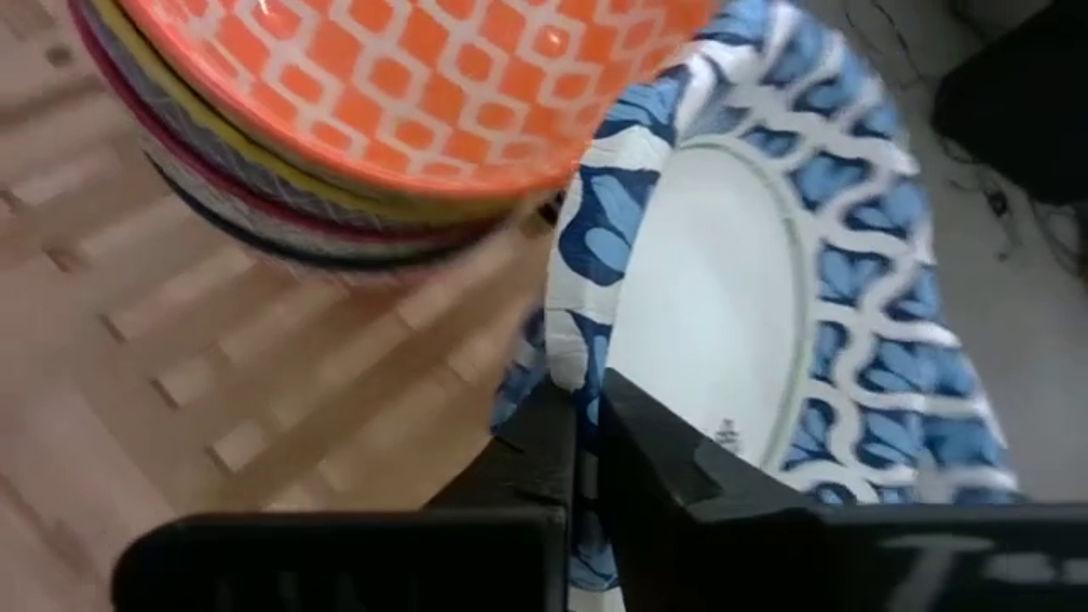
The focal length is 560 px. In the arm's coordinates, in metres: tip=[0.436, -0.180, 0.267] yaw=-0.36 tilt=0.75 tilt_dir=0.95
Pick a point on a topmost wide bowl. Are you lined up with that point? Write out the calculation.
Topmost wide bowl: at (747, 323)
Going straight down, the gripper lands at: (510, 451)
Offset right in the picture ≈ 0.053 m
Offset up in the picture ≈ 0.029 m
Picture right, in the arm's axes = (cos(yaw), sin(yaw)) = (cos(-0.36), sin(-0.36)) = (0.936, -0.352)
Picture up, in the arm's axes = (-sin(yaw), cos(yaw)) = (0.352, 0.936)
Move = offset right × picture right + offset up × picture up = 0.053 × (0.936, -0.352) + 0.029 × (0.352, 0.936) = (0.060, 0.008) m
New position = tip + move = (0.436, -0.180) + (0.060, 0.008) = (0.496, -0.172) m
Length of the move = √(0.060² + 0.008²) = 0.061 m
Lined up (within 0.02 m)? 0.061 ≥ 0.02, so no
